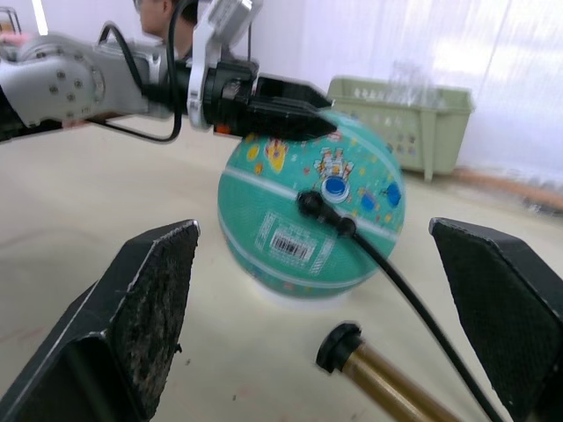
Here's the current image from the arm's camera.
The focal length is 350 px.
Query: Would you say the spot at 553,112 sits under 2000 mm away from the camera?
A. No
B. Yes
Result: B. Yes
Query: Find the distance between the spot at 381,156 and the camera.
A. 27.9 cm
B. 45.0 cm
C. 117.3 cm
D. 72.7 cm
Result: A. 27.9 cm
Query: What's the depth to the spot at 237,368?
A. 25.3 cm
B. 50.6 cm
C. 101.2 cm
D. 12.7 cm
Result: A. 25.3 cm
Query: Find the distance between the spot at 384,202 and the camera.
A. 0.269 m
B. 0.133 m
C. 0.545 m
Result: A. 0.269 m
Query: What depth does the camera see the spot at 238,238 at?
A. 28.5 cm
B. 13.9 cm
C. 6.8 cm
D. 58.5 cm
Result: A. 28.5 cm
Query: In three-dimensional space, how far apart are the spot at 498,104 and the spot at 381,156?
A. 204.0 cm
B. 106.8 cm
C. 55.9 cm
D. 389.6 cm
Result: C. 55.9 cm
